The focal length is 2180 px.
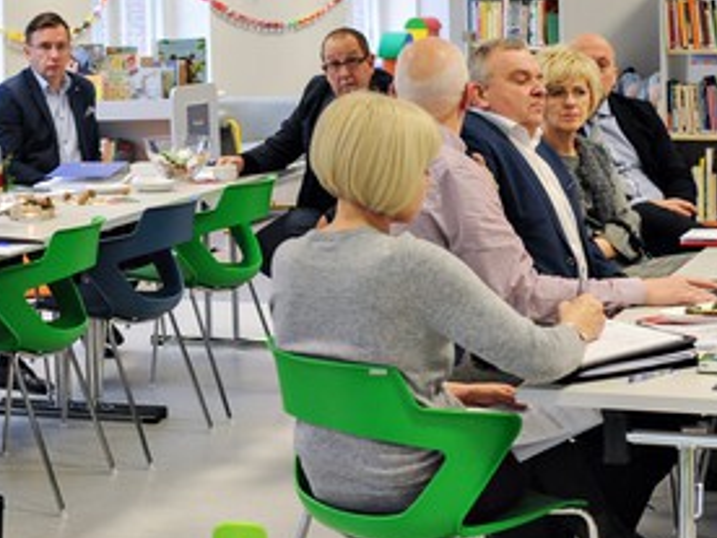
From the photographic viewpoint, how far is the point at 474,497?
3986 mm

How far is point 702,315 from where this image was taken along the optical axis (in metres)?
4.69

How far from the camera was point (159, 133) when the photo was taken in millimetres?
9930

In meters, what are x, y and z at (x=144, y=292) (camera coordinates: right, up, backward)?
(-0.72, -0.08, -7.28)

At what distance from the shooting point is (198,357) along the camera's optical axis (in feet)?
29.2

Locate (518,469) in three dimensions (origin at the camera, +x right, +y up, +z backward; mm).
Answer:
(302, -380, -4176)

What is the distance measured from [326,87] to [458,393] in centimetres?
457

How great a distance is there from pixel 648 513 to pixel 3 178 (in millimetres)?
2523

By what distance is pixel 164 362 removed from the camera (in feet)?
28.9

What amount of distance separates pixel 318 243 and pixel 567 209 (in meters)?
1.55

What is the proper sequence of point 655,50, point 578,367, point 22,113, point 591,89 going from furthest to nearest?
point 655,50 > point 22,113 > point 591,89 > point 578,367

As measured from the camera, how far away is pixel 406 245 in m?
4.01

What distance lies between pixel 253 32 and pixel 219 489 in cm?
796

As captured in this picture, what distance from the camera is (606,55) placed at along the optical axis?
7.76 m

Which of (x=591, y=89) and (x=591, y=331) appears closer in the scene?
(x=591, y=331)

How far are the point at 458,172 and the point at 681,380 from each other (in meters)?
1.02

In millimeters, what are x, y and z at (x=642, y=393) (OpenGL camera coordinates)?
(494, -217, -3854)

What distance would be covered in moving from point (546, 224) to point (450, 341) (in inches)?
46.2

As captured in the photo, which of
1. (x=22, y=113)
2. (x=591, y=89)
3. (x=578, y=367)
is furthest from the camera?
(x=22, y=113)

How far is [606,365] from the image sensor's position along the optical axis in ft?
13.1

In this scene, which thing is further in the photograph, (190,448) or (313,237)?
(190,448)

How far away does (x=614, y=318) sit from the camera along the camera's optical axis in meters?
4.76
